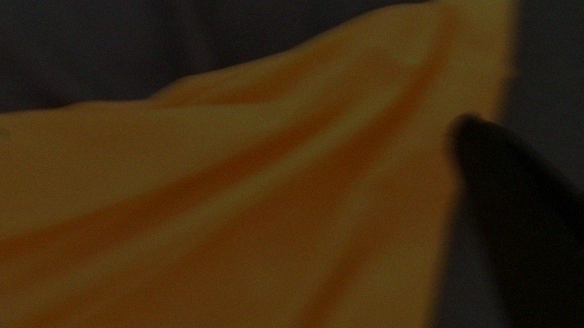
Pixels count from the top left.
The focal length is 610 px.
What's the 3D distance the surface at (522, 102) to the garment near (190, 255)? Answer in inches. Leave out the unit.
6.2
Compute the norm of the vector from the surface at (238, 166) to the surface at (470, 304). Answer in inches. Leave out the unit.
4.4
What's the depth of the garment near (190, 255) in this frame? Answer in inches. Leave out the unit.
11.1
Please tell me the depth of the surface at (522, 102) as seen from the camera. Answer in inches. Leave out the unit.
10.5
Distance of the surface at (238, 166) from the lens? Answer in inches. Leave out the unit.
10.7
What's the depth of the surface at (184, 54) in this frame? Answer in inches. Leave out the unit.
10.8
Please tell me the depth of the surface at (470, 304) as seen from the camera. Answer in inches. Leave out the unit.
10.6
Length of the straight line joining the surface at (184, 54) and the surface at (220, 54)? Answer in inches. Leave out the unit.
0.7
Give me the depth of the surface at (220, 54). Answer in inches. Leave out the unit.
10.8
